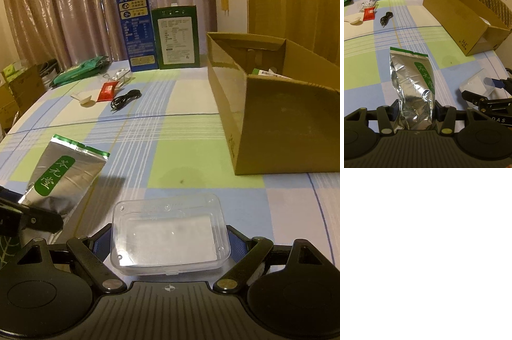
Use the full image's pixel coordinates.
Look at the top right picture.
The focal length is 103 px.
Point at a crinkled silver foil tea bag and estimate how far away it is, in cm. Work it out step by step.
Location: (413, 84)
Opposite edges: (394, 89), (434, 86)
Apparent span = √((434 − 394)² + (89 − 86)²) = 40 px
Real span ≈ 5.5 cm
Depth = focal length × real span ÷ apparent span = 103 × 5.5 ÷ 40 = 14.2 cm
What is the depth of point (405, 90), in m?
0.132
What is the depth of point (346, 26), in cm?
28.1
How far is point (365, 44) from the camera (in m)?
0.259
